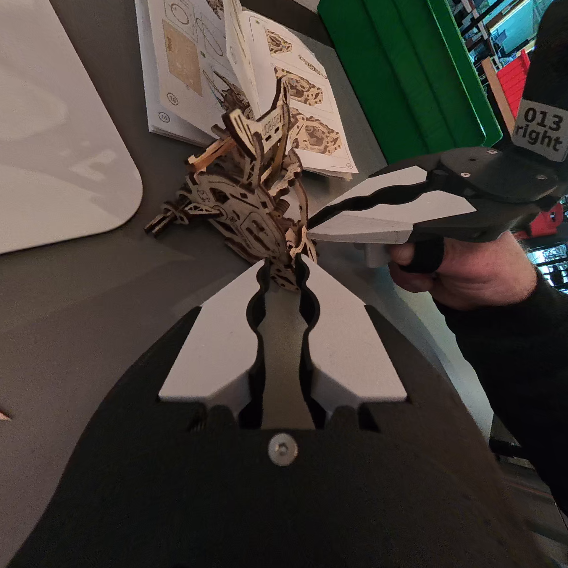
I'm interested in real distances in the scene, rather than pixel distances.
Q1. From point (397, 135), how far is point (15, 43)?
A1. 35.4 cm

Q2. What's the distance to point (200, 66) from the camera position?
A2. 16.0 cm

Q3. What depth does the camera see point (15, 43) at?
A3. 11.0 cm

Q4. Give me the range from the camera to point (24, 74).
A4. 10.9 cm

